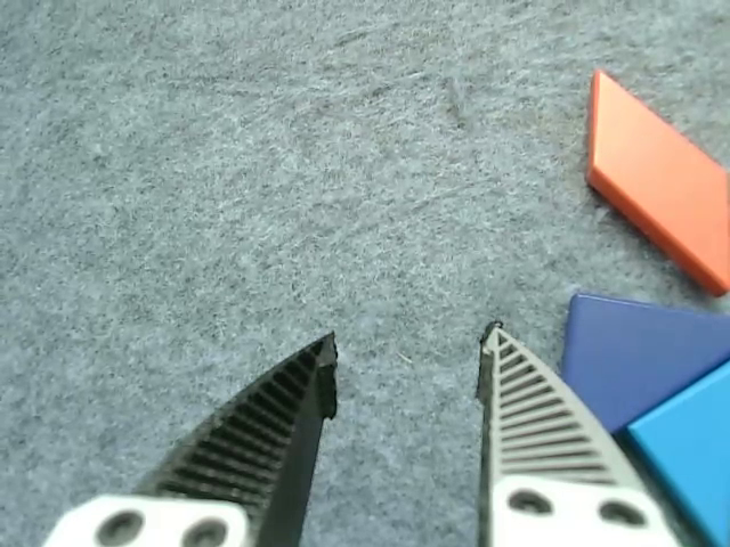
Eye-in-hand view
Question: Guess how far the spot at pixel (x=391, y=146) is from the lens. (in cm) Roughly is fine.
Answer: Maybe 18 cm.

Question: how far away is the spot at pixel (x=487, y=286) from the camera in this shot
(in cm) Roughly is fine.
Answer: I'd say 16 cm.

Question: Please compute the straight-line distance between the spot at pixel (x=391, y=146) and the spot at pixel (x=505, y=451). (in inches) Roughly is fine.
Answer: ~4 in

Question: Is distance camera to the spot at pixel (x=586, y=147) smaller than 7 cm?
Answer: No.

